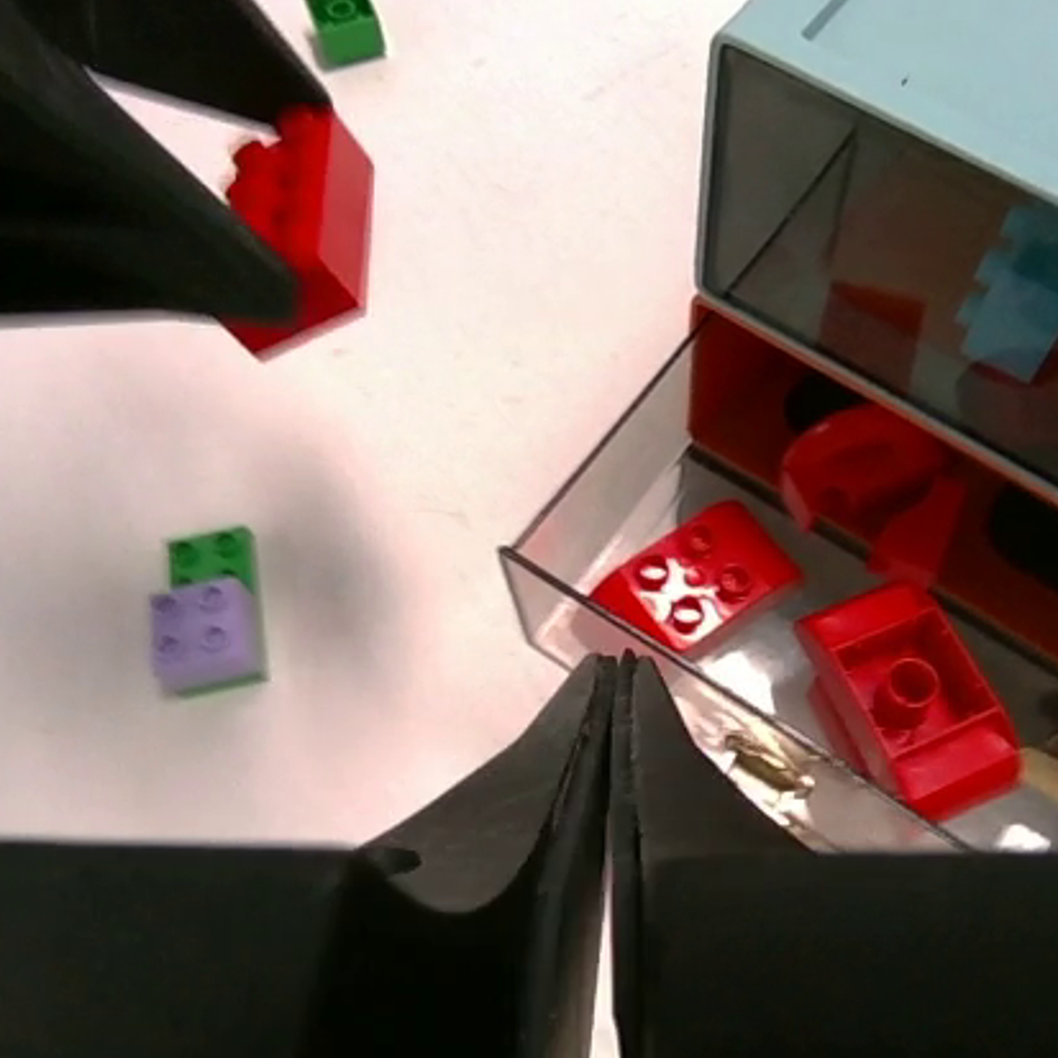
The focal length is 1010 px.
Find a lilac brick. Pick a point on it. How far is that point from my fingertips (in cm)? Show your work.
Where the fingertips would meet: pixel (619, 680), depth ≈ 14.9 cm
Lilac brick: pixel (208, 623), depth ≈ 35.9 cm
Ahead = object depth - fingertip depth = 35.9 - 14.9 = 21.0 cm
Right of the fingertips ≈ -15.6 cm
Down from the fingertips ≈ 0.3 cm
Distance = sqrt(ahead^2 + right^2 + down^2) = sqrt(21.0^2 + (-15.6)^2 + 0.3^2) = 26.2 cm
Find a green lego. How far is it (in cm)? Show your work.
Location: (208, 554)
Edge pixels: (171, 566), (255, 560)
Span in pixels = sqrt((255 - 171)^2 + (566 - 560)^2) = 84 px
True span ≈ 3.2 cm
Distance from the camera = focal length * true span / span in pixels = 1010 * 3.2 / 84 = 38.5 cm
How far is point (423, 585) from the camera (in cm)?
39.7
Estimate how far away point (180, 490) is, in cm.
41.2
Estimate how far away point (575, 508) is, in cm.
26.5
